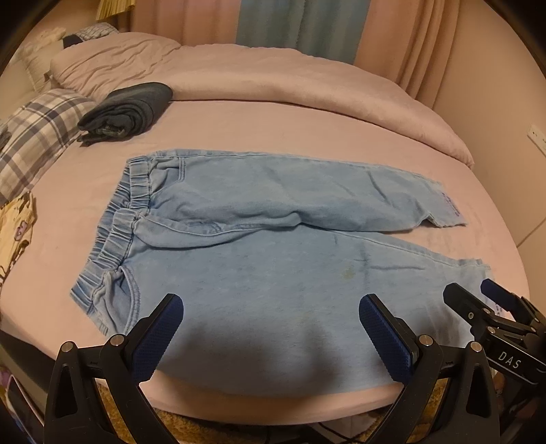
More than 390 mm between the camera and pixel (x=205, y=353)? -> No.
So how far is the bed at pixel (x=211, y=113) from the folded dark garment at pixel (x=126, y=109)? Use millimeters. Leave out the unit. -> 216
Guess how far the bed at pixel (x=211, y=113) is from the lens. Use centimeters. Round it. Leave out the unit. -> 45
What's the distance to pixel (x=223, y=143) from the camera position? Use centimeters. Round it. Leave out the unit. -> 37
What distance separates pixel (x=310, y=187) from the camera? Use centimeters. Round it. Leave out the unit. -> 31
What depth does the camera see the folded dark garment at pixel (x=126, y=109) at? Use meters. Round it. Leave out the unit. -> 0.32
